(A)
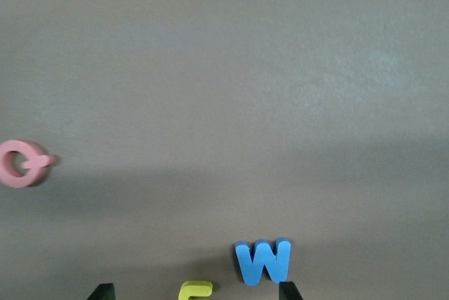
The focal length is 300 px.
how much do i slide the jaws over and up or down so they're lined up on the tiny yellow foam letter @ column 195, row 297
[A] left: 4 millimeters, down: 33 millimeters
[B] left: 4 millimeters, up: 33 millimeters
A
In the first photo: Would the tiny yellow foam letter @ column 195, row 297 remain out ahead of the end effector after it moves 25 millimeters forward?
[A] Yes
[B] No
A
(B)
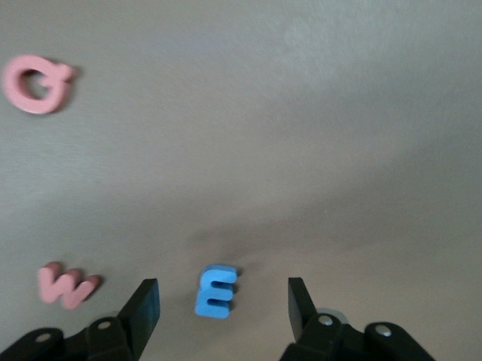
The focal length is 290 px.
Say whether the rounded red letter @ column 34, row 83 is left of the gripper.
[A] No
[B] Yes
B
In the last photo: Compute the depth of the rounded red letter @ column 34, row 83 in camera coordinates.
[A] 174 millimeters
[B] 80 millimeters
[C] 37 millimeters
A
